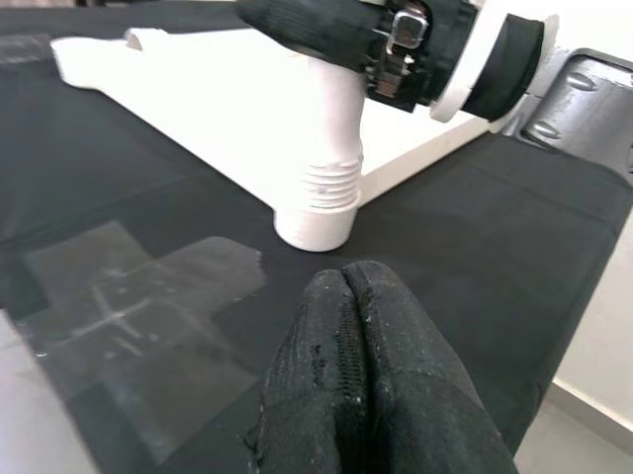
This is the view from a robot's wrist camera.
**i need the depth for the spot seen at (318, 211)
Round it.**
10 inches.

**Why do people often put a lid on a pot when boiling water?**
A lid keeps the heat in, so the water boils sooner.

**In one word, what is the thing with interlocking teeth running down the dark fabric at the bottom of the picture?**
Zipper

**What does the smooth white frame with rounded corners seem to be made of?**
It seems to be made of white plastic.

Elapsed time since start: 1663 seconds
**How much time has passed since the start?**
1663 seconds

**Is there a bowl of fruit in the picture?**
No, there is no bowl of fruit in view.

